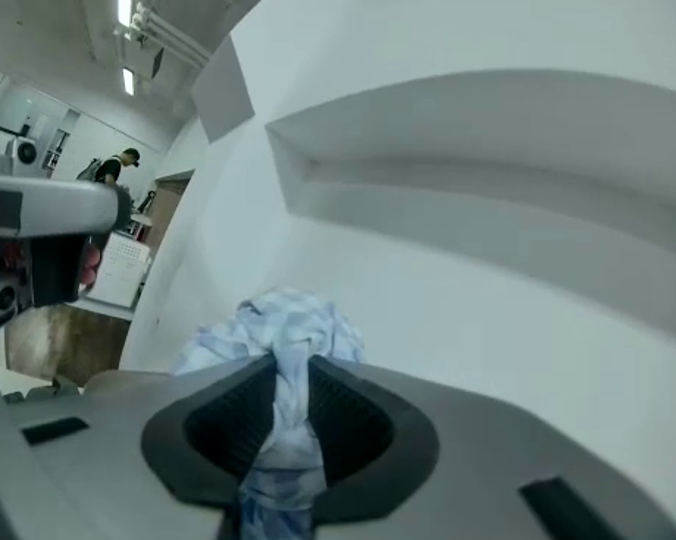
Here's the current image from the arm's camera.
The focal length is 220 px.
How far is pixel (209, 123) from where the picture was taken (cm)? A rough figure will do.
55 cm
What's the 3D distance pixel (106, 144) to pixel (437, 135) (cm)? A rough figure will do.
601 cm
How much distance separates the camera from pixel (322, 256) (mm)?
430 mm
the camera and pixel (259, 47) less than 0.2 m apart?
no
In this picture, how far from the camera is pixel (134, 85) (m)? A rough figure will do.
2.25 m
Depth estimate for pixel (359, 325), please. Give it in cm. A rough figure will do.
35 cm
